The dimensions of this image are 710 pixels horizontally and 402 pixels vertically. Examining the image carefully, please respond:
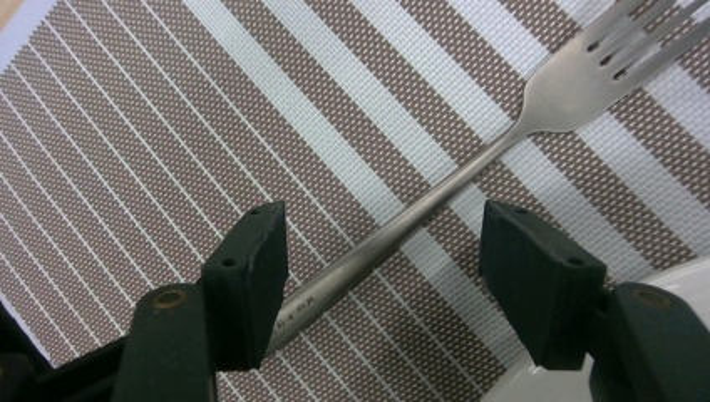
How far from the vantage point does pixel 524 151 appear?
0.12m

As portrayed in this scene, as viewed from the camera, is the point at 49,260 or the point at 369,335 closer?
the point at 369,335

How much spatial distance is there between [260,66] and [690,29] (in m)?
0.14

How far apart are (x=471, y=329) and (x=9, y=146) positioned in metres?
0.21

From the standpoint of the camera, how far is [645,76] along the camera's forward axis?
0.373ft

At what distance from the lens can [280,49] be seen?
0.448 ft

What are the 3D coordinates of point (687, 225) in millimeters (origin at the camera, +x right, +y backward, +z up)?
(105, -114, -8)

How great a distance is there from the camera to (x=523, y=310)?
7.8cm

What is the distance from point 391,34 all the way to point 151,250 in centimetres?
12.8

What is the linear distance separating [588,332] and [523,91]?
82 mm

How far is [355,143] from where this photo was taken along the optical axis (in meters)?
0.13

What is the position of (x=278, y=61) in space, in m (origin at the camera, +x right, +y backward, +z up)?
(-0.029, -0.137, 0.053)

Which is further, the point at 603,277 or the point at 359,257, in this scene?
the point at 359,257

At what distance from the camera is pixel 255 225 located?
8.6 cm

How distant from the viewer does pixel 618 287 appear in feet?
0.20

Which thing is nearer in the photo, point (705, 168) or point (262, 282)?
point (262, 282)

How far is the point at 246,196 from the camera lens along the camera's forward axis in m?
0.14
